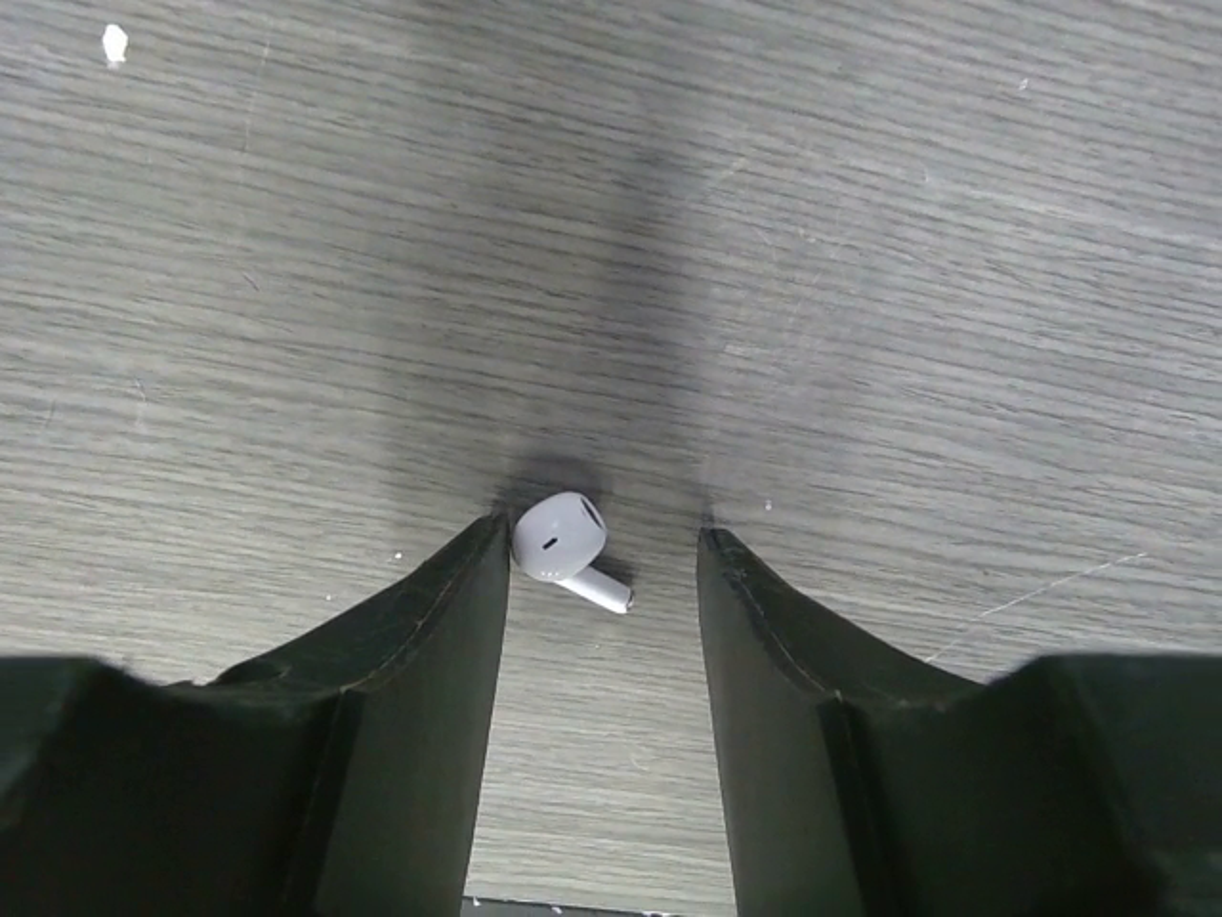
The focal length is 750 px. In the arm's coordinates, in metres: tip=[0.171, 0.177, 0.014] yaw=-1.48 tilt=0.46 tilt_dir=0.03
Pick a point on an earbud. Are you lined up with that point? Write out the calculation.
Earbud: pixel (562, 530)
Where the gripper would land: (599, 547)
Error right in the image ≈ -0.008 m
Error up in the image ≈ 0.006 m
Image right, in the arm's axes = (cos(yaw), sin(yaw)) = (cos(-1.48), sin(-1.48)) = (0.091, -0.996)
Image up, in the arm's axes = (-sin(yaw), cos(yaw)) = (0.996, 0.091)
Move = error right * image right + error up * image up = -0.008 * (0.091, -0.996) + 0.006 * (0.996, 0.091) = (0.005, 0.009) m
Target = tip + move = (0.171, 0.177) + (0.005, 0.009) = (0.176, 0.186) m
Distance to move = sqrt(0.005^2 + 0.009^2) = 0.010 m
Lined up (within 0.02 m)? 0.010 < 0.02, so yes
